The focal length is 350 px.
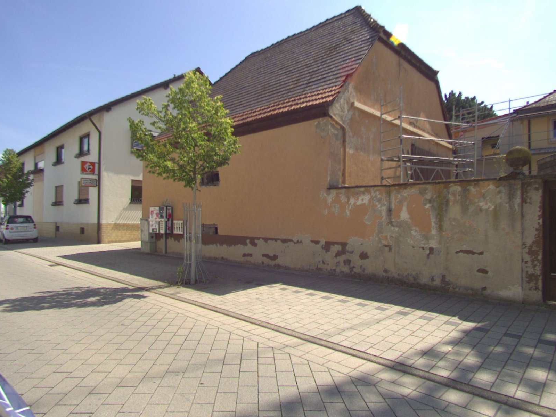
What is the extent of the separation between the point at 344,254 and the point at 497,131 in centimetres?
1876

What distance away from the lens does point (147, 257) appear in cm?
1248

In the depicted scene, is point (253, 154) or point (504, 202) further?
point (253, 154)

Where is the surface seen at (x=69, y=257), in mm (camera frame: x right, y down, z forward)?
(-7752, 1772, 12707)

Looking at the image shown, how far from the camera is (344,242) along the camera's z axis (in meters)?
8.33

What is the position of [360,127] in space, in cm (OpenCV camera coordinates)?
(230, -220, 978)

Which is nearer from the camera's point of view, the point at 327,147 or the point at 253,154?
the point at 327,147

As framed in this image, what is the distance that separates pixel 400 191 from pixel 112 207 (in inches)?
636

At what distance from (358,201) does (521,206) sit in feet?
9.99

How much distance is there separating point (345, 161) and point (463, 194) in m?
3.15

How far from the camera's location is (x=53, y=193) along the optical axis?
79.4 ft

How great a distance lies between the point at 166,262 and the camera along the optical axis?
1098 centimetres

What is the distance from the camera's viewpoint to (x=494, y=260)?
6236 mm

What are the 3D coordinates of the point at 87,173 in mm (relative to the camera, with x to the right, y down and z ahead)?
(-10139, -1789, 18217)

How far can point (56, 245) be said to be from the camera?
57.2 feet

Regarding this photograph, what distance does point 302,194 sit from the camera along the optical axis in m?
9.17

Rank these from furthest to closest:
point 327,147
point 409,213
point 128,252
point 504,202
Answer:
point 128,252 → point 327,147 → point 409,213 → point 504,202

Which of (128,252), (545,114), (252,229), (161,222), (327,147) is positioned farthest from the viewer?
(545,114)

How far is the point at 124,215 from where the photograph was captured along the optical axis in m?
19.1

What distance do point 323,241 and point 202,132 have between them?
395cm

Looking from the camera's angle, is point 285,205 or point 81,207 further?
point 81,207

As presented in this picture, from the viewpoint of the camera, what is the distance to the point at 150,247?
1410 cm

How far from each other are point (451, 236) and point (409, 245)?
83 centimetres
